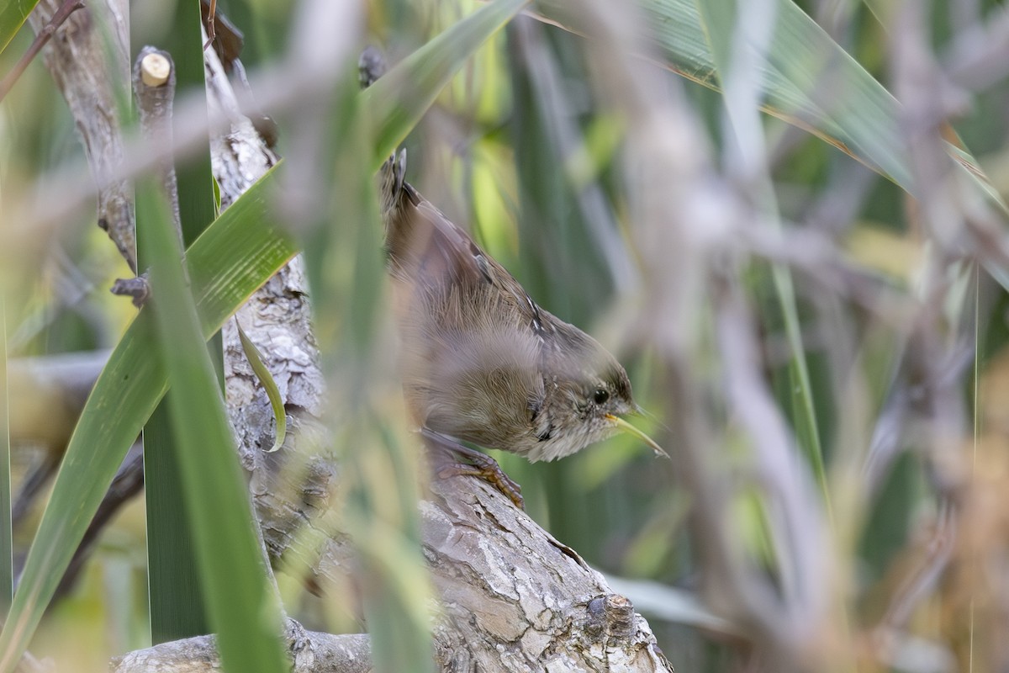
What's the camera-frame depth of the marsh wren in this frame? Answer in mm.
379 mm
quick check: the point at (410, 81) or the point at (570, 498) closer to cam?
The point at (410, 81)
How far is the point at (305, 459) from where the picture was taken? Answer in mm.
313 mm
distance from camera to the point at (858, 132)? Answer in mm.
261 mm
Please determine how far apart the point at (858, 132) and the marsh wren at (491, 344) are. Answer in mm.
147 mm
